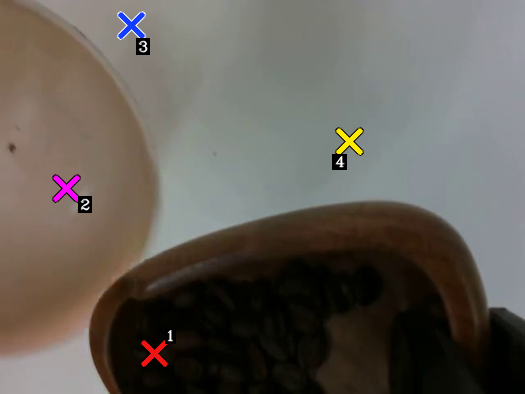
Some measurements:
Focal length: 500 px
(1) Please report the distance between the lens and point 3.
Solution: Estimated at 327 mm.
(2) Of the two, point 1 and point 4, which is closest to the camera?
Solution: point 1
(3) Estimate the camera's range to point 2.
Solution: Estimated at 334 mm.
